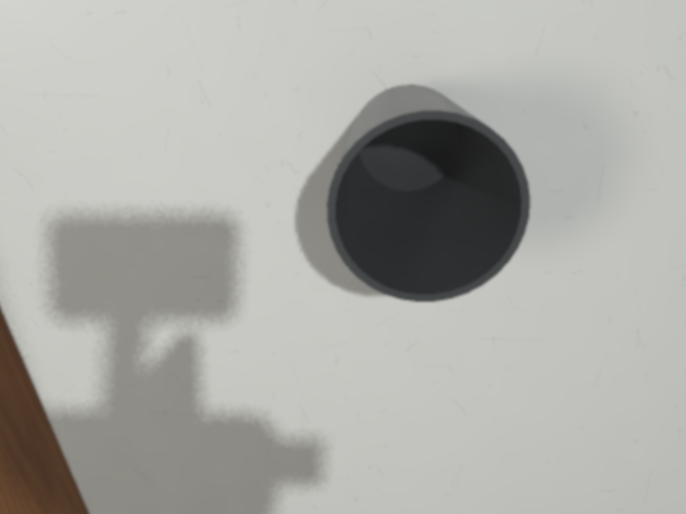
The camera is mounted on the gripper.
I'd like the distance from the camera to the cup at <426, 197>. Measure in meters.
=> 0.415
the depth at the point at <71, 275> (meters)?
=> 0.442
Find the distance between the point at <33, 251> and the camera. Measure in meters.
=> 0.437
